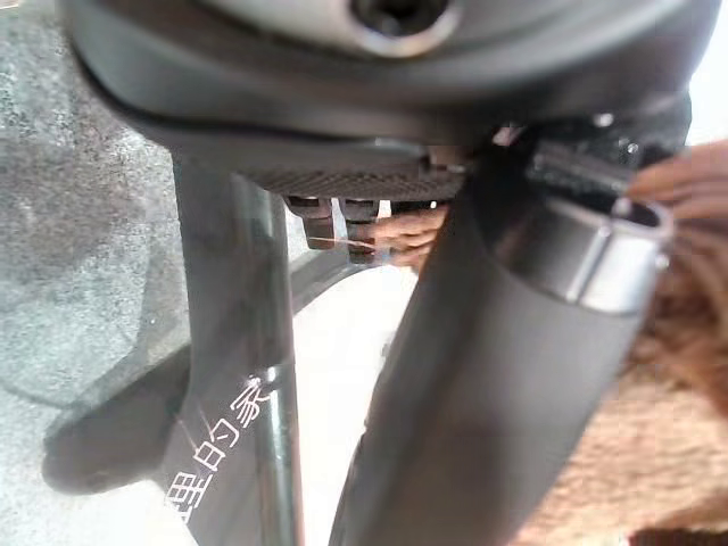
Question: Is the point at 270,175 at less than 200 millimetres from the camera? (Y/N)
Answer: Y

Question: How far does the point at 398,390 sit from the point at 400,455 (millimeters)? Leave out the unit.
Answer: 13

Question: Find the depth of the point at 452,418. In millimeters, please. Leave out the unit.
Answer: 65

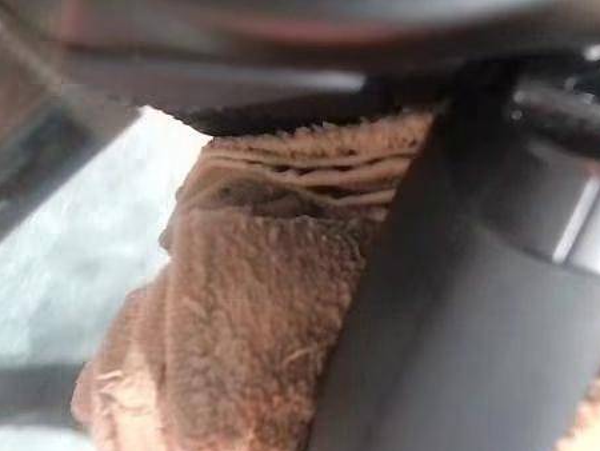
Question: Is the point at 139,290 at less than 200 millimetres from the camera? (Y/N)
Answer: Y

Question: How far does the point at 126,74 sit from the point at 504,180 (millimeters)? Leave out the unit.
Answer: 56

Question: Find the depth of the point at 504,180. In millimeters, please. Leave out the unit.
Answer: 52

